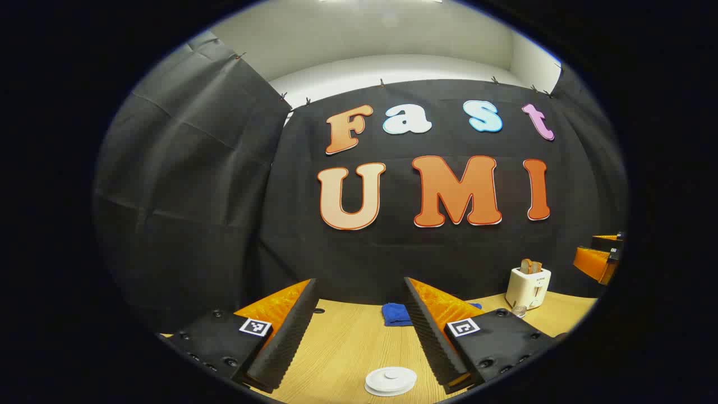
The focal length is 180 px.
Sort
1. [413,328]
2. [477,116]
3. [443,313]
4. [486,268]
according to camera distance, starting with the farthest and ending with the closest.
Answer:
[477,116]
[486,268]
[413,328]
[443,313]

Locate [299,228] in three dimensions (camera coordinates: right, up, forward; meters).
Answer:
(-0.301, -0.135, 0.864)

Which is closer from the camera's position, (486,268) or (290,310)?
(290,310)

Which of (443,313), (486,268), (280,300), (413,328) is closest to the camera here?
(443,313)

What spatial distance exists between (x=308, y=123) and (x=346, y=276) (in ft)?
3.416

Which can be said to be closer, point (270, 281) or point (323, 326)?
point (323, 326)

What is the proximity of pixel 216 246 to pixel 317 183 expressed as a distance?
60.3 centimetres

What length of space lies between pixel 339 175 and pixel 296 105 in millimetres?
1000

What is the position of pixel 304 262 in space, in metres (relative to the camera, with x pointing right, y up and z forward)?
(-0.269, -0.323, 0.814)

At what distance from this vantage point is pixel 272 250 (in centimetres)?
84.0

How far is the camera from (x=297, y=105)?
1239 mm

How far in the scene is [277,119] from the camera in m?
1.043

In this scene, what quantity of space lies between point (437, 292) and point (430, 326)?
0.147ft

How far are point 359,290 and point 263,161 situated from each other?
92.0 cm

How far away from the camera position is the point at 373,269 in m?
0.717

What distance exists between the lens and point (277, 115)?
1049 millimetres

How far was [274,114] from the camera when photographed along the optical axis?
1.016 metres

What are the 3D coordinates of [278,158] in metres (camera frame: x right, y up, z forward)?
(-0.485, 0.316, 0.967)

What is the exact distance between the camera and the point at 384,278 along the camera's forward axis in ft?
2.290

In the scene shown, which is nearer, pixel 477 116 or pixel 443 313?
pixel 443 313

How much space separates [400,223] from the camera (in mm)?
713

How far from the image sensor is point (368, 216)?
766 millimetres

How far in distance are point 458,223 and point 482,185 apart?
0.209m
